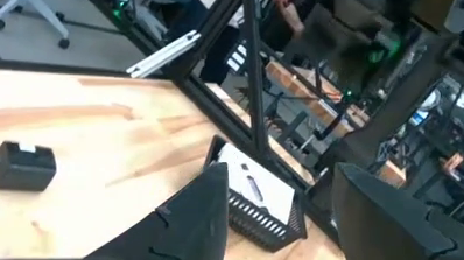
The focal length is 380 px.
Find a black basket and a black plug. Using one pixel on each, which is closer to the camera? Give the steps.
Black basket: pixel (252, 223), depth ≈ 46.2 cm
Black plug: pixel (22, 166), depth ≈ 30.0 cm
Depths: 30.0 < 46.2
Answer: black plug
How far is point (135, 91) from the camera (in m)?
0.608
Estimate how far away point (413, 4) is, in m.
0.208
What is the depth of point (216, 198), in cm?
8.4
